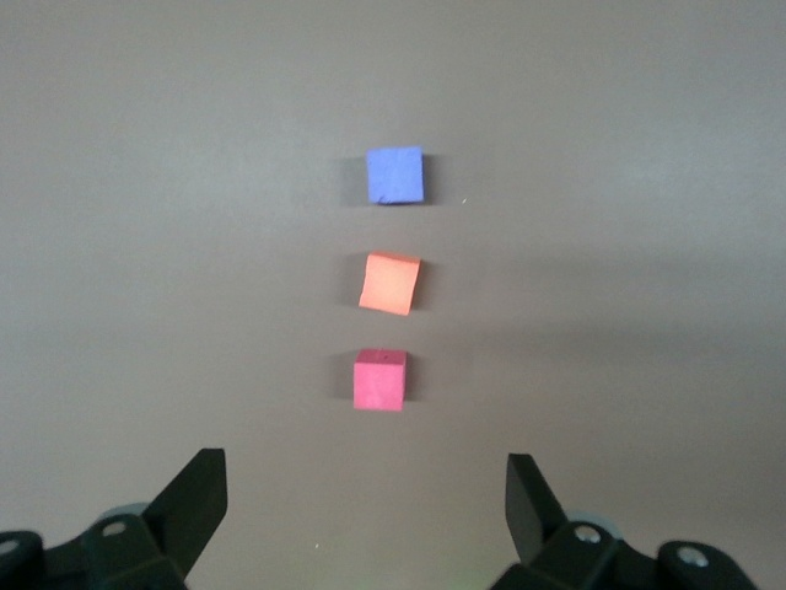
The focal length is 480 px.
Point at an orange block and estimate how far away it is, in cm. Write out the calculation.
Location: (391, 273)
Opposite edges: (365, 277), (414, 287)
Size in pixels = √((414 - 365)² + (287 - 277)²) = 50 px
Physical size ≈ 5.9 cm
Depth = focal length · physical size / size in pixels = 480 · 5.9 / 50 = 56.6 cm
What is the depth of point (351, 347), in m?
0.635
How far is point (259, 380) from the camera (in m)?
0.652
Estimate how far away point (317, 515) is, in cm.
68.5
